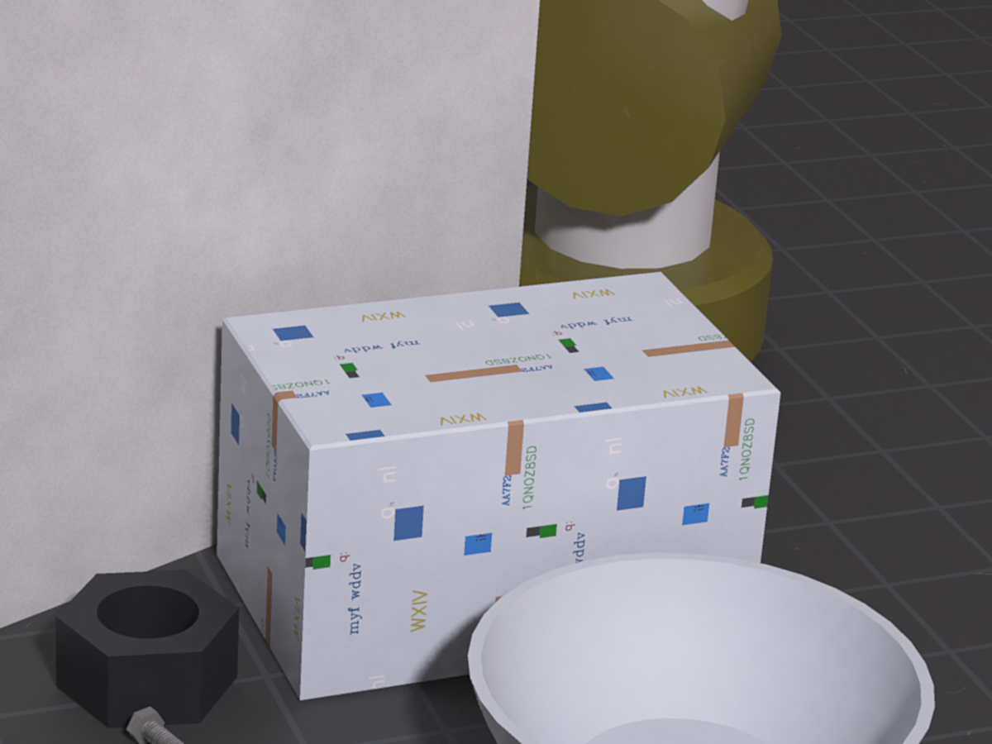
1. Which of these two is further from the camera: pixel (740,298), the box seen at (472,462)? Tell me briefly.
Pixel (740,298).
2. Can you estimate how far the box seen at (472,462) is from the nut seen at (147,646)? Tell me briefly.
Close to 8.9 centimeters.
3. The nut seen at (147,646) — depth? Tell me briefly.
Its depth is about 69.3 centimeters.
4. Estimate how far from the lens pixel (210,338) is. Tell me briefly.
74.9 centimeters, roughly.
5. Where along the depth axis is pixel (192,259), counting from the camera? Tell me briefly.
73.4 centimeters, roughly.
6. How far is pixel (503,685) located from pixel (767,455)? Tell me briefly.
It comes to 9.7 centimeters.
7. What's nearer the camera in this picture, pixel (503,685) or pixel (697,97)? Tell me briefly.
Pixel (503,685), I think.
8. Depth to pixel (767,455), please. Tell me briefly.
73.1 centimeters from the camera.
